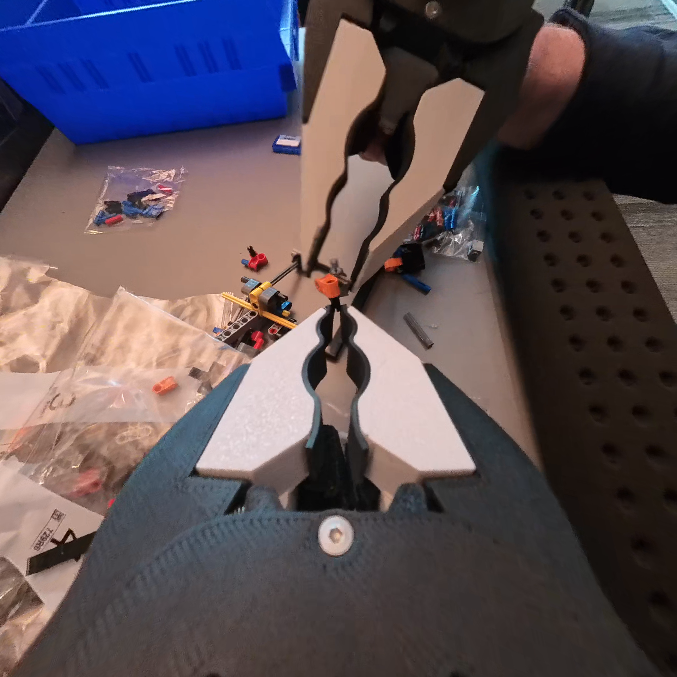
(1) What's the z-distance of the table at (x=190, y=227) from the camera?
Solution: 27.9 centimeters.
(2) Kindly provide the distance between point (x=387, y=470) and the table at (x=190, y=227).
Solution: 29.9 centimeters.
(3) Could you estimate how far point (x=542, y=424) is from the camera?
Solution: 17.5 centimeters.
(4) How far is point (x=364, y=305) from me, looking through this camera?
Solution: 23.0 centimeters.
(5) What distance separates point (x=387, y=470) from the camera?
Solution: 6.7 centimeters.
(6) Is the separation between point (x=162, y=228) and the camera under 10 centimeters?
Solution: No.
